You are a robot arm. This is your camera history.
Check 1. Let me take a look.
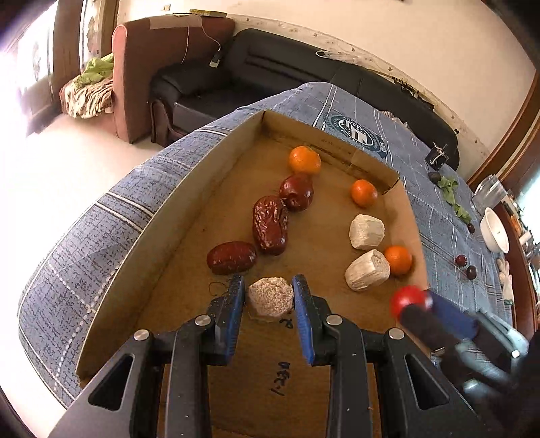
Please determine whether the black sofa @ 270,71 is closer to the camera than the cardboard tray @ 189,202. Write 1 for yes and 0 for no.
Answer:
0
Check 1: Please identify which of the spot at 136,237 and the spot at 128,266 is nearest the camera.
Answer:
spot at 128,266
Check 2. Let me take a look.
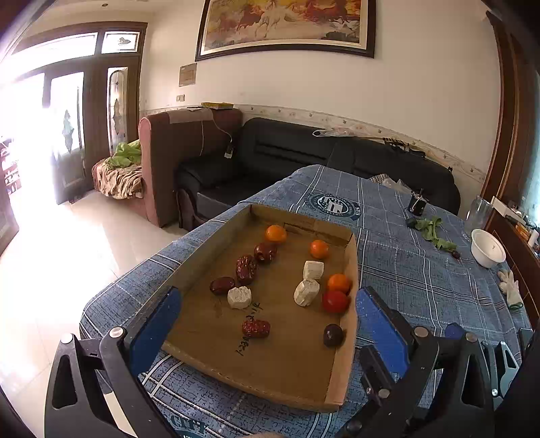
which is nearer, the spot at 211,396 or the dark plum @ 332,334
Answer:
spot at 211,396
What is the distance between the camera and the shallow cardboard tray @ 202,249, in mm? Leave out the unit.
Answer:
272
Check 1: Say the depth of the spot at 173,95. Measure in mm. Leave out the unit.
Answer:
940
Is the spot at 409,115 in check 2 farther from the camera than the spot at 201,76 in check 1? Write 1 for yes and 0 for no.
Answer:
1
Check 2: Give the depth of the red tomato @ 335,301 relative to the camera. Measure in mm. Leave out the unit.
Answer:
233
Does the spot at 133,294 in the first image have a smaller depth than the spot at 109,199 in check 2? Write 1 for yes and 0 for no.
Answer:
1
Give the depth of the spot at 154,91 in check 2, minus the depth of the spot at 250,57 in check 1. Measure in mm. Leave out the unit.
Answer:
1144
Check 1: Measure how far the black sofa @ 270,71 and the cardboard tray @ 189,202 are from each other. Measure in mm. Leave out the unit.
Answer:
1409
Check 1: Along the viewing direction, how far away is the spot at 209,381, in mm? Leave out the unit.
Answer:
90
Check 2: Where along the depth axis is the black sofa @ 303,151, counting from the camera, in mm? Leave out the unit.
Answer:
1464
